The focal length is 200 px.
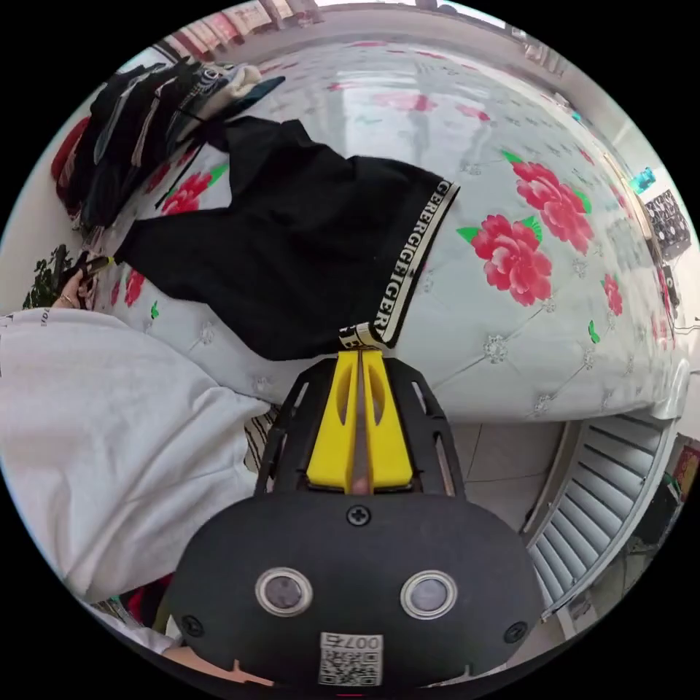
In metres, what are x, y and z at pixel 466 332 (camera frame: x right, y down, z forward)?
(0.140, -0.029, 0.224)

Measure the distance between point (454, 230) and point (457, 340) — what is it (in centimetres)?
15.3

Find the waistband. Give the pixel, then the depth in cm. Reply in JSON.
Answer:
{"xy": [408, 247], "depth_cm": 22.9}

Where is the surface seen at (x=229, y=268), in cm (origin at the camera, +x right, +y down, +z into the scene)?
(-18.5, -13.3, 26.3)

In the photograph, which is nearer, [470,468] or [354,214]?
[354,214]

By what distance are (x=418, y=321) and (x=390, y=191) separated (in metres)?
0.178

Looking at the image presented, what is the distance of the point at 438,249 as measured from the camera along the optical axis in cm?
23.1

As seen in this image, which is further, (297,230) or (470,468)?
(470,468)

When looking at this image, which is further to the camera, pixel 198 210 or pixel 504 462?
pixel 504 462

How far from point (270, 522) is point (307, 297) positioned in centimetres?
24.1

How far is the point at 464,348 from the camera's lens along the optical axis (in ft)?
0.737

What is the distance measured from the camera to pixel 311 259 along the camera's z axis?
24.6 cm

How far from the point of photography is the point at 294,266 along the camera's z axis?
250mm

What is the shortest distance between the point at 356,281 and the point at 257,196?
0.774ft

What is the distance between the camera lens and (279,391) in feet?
0.890

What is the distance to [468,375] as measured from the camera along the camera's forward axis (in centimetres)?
22.5

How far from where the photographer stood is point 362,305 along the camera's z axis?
0.762 feet

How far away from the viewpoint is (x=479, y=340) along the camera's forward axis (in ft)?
0.726
